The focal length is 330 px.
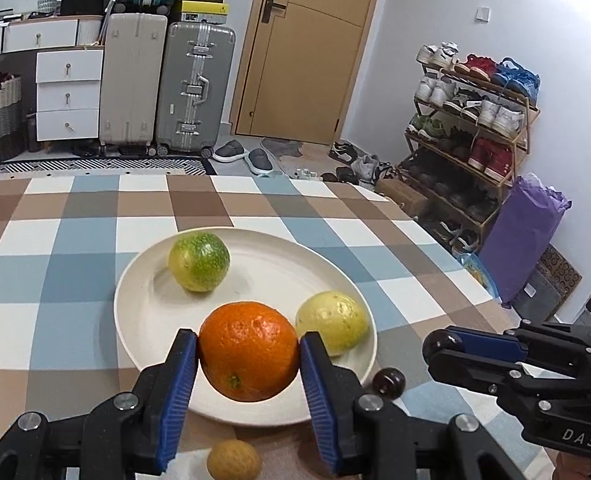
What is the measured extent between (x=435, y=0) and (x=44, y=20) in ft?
8.26

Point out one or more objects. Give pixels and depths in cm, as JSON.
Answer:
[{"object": "orange", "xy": [248, 358], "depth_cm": 11.4}]

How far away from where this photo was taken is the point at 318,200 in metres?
0.55

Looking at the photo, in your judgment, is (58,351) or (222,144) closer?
(58,351)

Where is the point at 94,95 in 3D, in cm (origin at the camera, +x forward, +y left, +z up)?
(139.4, 103.8, 79.6)

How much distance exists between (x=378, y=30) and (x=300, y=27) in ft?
2.42

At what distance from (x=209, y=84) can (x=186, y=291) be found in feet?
5.30

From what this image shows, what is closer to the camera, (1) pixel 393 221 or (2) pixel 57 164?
(1) pixel 393 221

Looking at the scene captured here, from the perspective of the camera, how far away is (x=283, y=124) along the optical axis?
248.0 cm

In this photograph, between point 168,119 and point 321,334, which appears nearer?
point 321,334

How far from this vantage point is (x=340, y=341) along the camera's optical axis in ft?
0.81

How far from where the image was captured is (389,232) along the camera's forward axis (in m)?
0.53

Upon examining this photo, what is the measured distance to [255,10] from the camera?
1870 mm

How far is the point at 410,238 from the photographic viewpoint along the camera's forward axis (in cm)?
53.9

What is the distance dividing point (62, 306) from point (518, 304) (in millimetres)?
1853

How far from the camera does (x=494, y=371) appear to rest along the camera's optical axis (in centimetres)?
14.2

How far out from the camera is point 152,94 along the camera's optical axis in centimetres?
152.6

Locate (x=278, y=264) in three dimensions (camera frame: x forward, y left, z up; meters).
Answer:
(0.353, 0.018, -0.026)
